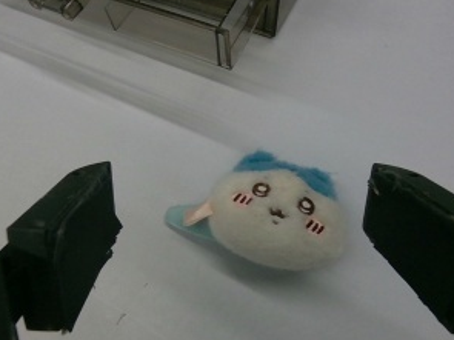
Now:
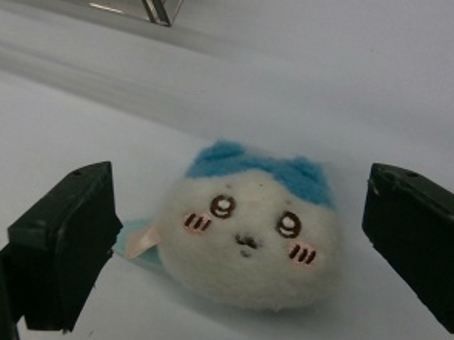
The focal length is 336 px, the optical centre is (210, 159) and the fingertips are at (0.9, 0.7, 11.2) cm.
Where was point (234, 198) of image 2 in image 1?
[269, 185]
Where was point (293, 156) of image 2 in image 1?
[310, 166]
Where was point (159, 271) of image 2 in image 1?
[203, 241]
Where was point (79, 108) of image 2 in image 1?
[148, 121]
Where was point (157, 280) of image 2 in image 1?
[200, 250]
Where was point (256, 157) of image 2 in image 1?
[285, 162]
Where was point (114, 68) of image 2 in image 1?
[178, 96]
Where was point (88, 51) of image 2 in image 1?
[160, 82]
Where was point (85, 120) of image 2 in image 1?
[152, 130]
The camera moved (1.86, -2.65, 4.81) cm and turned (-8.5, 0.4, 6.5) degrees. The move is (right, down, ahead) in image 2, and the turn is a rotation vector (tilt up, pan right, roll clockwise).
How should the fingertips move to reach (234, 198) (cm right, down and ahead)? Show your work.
Match in image 1: (269, 185)
Lens distortion: small
With the camera's turn undone = (269, 185) rotated by (8.5, -0.4, -6.5) degrees = (266, 128)
Parallax in y = 128 - 198 = -70 px
Pixels from centre = 128 - 159 = -31 px
Depth = (focal length * move down - pixels from centre * move ahead) / parallax = (336 * (-2.65) - (-31) * 4.81) / (-70) = (-890.4 - (-149.11)) / (-70) = -741.29 / (-70) = 10.6 cm
Right of the camera = (x - centre x) * depth / focal length = (234 - 210) * 10.6 / 336 = 0.8 cm
Down from the camera = (y - centre y) * depth / focal length = (198 - 159) * 10.6 / 336 = 1.2 cm
From the fingertips = (right, down, depth) - fingertips = (0.8, 1.2, 10.6) - (0.9, 0.7, 11.2) = (-0.1, 0.5, -0.6) cm
Is that point where the fingertips would close? yes
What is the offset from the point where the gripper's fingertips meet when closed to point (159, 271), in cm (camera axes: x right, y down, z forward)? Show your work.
Match in image 1: (203, 241)
Lens distortion: small
With the camera's turn undone = (203, 241) rotated by (8.5, -0.4, -6.5) degrees = (207, 190)
Parallax in y = 190 - 271 = -81 px
Pixels from centre = 190 - 159 = 31 px
Depth = (focal length * move down - pixels from centre * move ahead) / parallax = (336 * (-2.65) - 31 * 4.81) / (-81) = (-890.4 - 149.11) / (-81) = -1039.51 / (-81) = 12.8 cm
Right of the camera = (x - centre x) * depth / focal length = (159 - 210) * 12.8 / 336 = -1.9 cm
Down from the camera = (y - centre y) * depth / focal length = (271 - 159) * 12.8 / 336 = 4.3 cm
From the fingertips = (right, down, depth) - fingertips = (-1.9, 4.3, 12.8) - (0.9, 0.7, 11.2) = (-2.8, 3.6, 1.6) cm
Is that point where the fingertips would close? no
